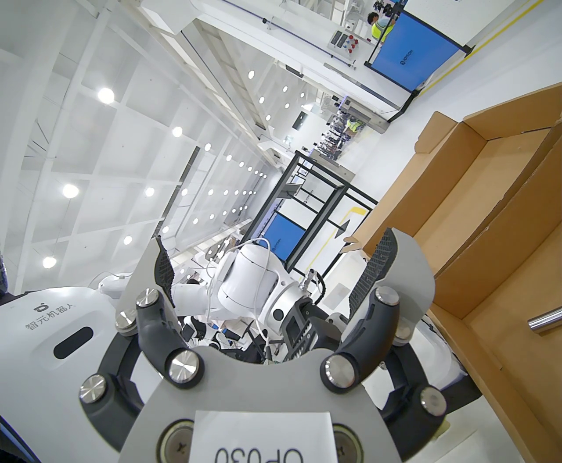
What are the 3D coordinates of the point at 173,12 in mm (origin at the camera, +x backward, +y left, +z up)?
(-2215, 1233, 2277)

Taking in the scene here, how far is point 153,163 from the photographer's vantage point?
3634mm

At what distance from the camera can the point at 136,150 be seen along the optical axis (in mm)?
3254

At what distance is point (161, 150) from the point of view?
3.655m

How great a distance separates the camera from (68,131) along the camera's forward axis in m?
2.330

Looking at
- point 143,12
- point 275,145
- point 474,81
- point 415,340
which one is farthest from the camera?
point 275,145

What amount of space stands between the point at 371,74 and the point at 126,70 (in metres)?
3.200

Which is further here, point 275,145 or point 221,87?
point 275,145

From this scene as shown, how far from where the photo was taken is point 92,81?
229.2cm

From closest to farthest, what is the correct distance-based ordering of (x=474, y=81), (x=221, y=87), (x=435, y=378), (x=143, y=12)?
1. (x=435, y=378)
2. (x=474, y=81)
3. (x=143, y=12)
4. (x=221, y=87)

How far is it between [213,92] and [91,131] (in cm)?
210.9

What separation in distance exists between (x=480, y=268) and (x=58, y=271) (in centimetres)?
478.7

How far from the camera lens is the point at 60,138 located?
2273 millimetres

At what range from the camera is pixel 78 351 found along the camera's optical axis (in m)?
0.301

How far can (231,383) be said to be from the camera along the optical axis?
0.185 ft

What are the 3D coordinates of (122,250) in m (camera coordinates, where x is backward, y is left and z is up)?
(-3.986, 3.141, -0.675)

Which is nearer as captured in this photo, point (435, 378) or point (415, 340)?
point (435, 378)

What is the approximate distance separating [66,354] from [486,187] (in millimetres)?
722

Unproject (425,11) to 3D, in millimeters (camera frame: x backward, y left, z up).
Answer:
(-2048, -1492, 2137)

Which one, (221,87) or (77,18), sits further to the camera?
(221,87)

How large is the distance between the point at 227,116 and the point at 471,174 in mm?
4859

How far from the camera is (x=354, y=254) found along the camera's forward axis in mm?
420

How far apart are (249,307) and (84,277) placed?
15.949 ft
